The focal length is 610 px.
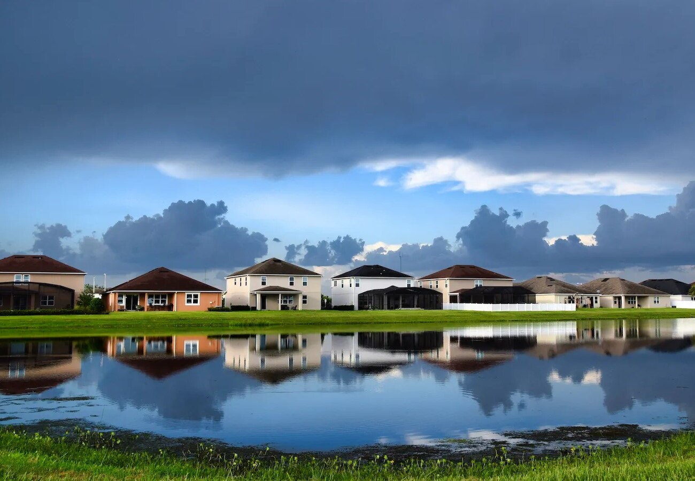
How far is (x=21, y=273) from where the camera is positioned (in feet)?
242

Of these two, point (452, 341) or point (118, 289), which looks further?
point (118, 289)

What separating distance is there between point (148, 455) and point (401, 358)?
1937cm

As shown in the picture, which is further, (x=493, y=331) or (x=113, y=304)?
(x=113, y=304)

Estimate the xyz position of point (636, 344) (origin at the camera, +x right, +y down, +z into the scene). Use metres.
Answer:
(18.37, 6.61, 38.66)

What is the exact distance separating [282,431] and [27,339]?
110 feet

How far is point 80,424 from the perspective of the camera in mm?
15383

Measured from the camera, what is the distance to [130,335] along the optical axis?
150 feet

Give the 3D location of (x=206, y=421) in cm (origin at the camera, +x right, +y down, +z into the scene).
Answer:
(-366, 470, 1576)

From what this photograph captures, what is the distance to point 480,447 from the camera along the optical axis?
13.2 meters

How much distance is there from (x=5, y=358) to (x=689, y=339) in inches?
1687

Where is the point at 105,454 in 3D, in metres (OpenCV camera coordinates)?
(-4.70, 4.15, 11.78)

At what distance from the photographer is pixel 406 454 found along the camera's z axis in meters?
12.6

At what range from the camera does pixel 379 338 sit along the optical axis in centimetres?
4344

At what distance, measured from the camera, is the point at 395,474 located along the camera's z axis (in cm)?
1075

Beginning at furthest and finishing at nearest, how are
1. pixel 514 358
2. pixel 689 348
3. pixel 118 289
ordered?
pixel 118 289, pixel 689 348, pixel 514 358

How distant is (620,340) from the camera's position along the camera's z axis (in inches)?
1658

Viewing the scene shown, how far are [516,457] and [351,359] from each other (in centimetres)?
1770

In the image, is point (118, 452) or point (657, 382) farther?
point (657, 382)

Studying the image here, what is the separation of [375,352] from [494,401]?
50.0ft

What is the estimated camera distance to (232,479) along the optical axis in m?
9.70

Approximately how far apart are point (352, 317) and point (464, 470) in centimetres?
5363

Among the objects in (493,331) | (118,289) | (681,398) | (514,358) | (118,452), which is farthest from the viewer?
(118,289)
